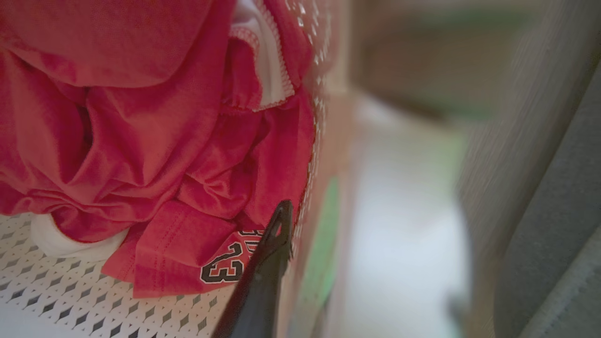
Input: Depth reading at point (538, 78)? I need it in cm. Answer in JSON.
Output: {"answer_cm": 17.5}
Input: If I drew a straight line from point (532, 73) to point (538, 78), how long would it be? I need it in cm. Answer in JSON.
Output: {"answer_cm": 0.6}
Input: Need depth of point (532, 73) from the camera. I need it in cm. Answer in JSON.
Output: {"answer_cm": 17.6}
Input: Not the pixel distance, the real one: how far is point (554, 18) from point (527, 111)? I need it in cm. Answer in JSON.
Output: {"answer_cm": 7.1}
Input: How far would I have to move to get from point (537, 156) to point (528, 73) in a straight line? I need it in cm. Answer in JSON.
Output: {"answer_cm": 6.9}
